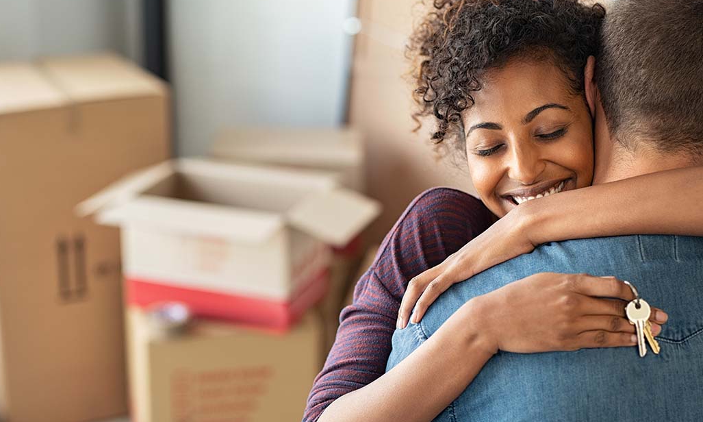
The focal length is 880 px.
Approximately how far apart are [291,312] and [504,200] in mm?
1284

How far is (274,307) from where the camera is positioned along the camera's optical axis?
228 centimetres

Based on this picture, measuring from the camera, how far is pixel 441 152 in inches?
58.6

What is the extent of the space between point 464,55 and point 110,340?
2.07m

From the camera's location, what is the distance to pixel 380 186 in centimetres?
267

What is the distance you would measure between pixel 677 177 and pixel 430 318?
0.92 ft

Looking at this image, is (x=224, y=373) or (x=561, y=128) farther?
(x=224, y=373)

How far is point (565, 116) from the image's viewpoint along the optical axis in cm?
104

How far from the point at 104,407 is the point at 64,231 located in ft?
2.12

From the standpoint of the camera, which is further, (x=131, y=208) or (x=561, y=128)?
(x=131, y=208)

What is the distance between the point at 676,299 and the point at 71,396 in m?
2.39

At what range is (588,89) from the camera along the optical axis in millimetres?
1019

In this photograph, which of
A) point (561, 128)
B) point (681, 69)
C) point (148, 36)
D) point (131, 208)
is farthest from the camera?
point (148, 36)

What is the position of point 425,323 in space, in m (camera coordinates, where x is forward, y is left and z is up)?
(0.87, -0.07, -0.11)

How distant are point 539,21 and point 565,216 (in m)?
0.28

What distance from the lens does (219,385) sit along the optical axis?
92.4 inches

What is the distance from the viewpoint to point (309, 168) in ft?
8.57

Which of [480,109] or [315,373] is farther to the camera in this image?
[315,373]

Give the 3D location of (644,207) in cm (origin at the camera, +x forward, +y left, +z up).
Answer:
(83, -27, 0)

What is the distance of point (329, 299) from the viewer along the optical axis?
8.31 ft

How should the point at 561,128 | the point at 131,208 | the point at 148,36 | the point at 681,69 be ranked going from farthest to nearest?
the point at 148,36 → the point at 131,208 → the point at 561,128 → the point at 681,69

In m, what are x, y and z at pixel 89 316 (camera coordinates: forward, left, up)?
(2.72, 0.82, -0.33)

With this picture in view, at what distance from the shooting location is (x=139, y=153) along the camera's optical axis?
8.79 ft
